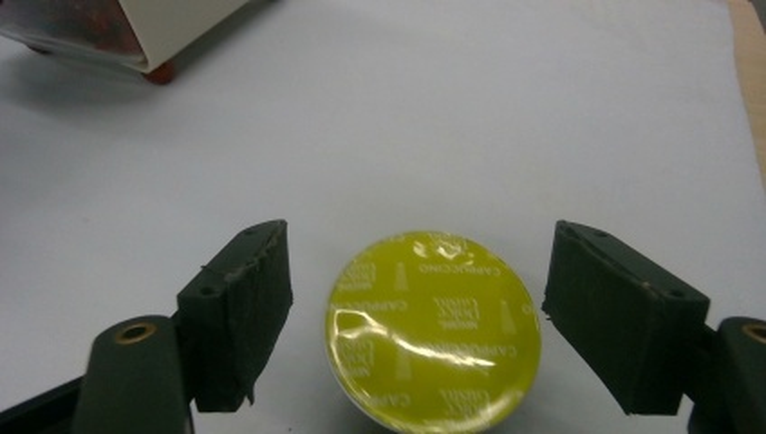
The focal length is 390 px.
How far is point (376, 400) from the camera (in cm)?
8.6
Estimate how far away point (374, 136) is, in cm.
19.6
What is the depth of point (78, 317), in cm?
13.7
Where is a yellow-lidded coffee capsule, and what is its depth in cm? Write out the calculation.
Pixel: (432, 330)
Opposite edges: (326, 331), (539, 331)
Apparent span = 539 − 326 = 213 px
Actual span ≈ 5.2 cm
Depth = focal length × actual span / apparent span = 390 × 5.2 / 213 = 9.5 cm
